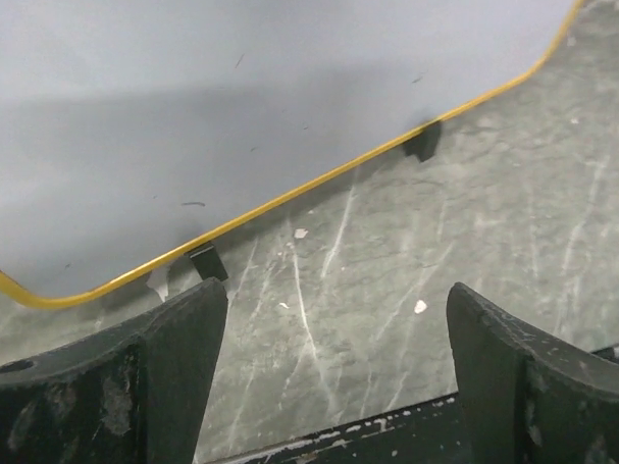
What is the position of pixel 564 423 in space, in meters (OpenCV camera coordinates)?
(0.039, 0.029, 0.063)

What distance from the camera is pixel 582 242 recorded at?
371 millimetres

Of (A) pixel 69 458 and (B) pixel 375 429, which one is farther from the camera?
(B) pixel 375 429

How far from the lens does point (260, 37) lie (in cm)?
15.0

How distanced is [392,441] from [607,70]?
0.369m

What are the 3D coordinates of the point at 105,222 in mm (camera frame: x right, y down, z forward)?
(-77, -3, 174)

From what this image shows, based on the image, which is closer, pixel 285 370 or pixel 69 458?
pixel 69 458

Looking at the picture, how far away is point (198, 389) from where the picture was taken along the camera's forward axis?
0.126 m

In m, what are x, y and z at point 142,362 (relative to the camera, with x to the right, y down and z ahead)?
(-0.034, 0.027, 0.093)

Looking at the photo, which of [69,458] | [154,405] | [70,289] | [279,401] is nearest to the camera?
[69,458]

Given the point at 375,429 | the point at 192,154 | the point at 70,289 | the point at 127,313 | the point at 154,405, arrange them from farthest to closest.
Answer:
the point at 375,429
the point at 127,313
the point at 70,289
the point at 192,154
the point at 154,405

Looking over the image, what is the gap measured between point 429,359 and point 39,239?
10.22 inches

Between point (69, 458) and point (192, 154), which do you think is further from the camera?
point (192, 154)

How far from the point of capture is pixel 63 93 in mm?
127

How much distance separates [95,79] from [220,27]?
0.130ft

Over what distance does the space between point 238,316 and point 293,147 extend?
4.59 inches

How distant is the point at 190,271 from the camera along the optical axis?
0.260 metres

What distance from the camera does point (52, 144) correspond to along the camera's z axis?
0.136 m

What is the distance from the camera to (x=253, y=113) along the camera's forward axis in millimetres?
176

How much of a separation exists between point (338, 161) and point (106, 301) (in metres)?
0.146

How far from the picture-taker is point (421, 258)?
1.030 ft

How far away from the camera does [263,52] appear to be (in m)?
0.156

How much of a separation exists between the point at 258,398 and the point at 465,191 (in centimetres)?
20.7
